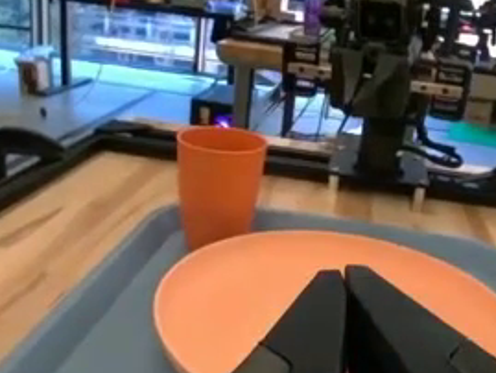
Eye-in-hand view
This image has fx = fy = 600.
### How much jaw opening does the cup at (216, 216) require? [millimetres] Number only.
66

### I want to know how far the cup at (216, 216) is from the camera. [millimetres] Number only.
496

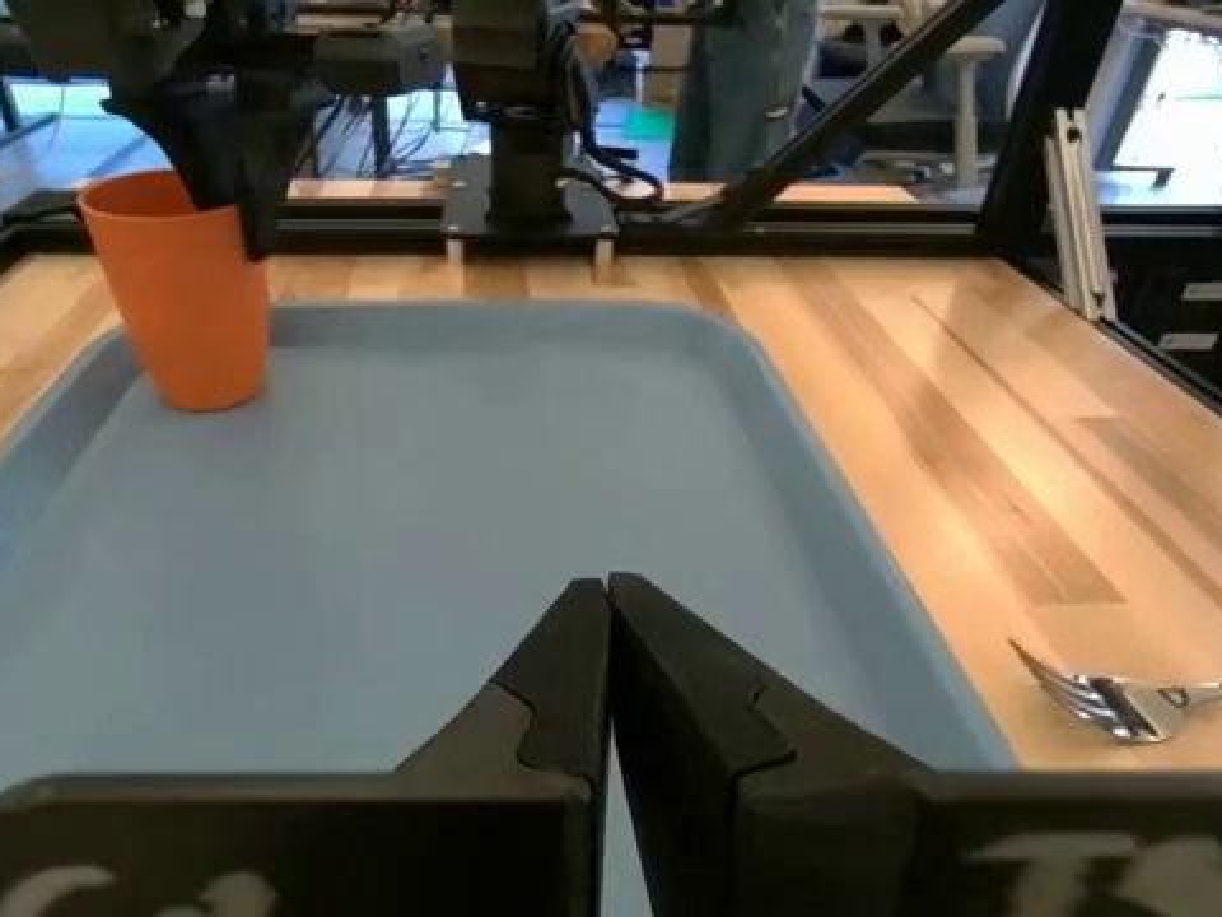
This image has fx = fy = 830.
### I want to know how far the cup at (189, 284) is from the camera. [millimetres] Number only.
366

